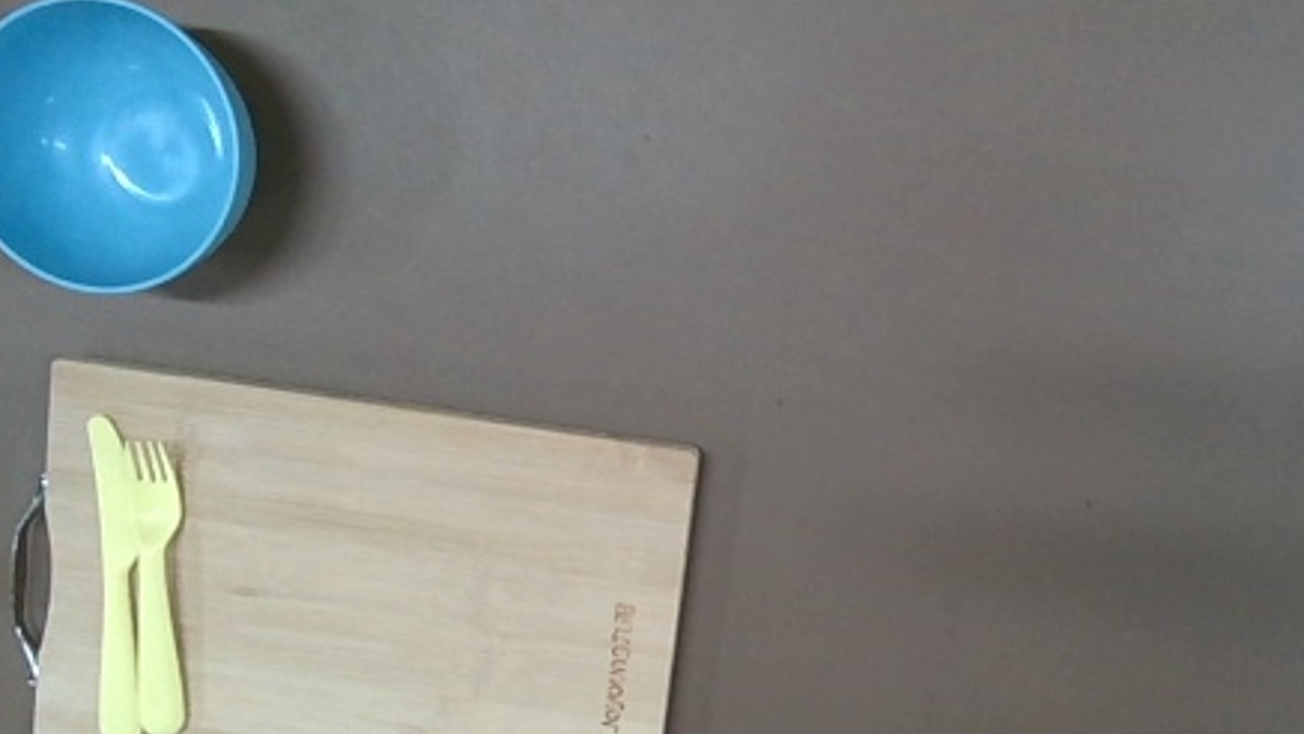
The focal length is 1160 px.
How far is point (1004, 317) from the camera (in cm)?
58.5
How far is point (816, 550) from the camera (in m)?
0.601
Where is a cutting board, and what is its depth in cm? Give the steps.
Location: (452, 586)
Edges: (52, 580), (670, 667)
Apparent size = √((670 − 52)² + (667 − 580)²) = 624 px
Actual size ≈ 32.4 cm
Distance from the camera = focal length × actual size ÷ apparent size = 1160 × 32.4 ÷ 624 = 60.2 cm
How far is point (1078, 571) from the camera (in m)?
0.601
